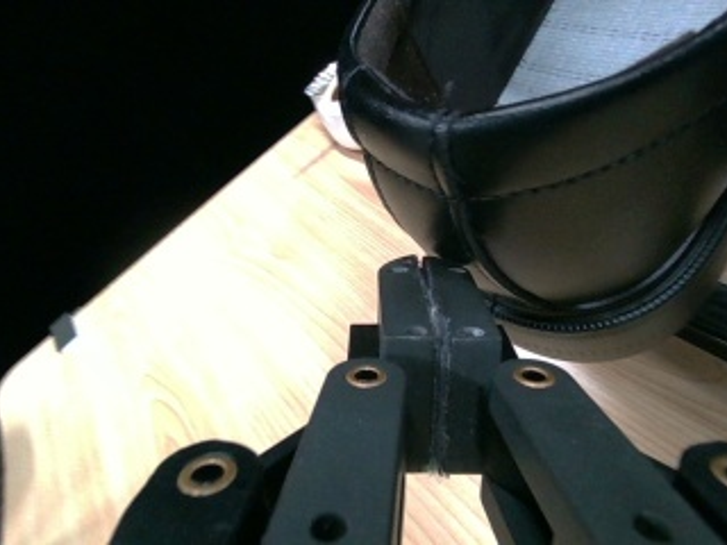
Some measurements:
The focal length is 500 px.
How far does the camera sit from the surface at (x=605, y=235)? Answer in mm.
83 millimetres
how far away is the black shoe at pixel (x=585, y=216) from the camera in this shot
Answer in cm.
8.0 centimetres
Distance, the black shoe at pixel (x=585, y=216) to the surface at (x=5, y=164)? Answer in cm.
62.2 centimetres
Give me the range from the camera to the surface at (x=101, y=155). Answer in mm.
583 millimetres
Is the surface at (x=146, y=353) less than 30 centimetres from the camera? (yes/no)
no
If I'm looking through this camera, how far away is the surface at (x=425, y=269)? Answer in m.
0.111 metres
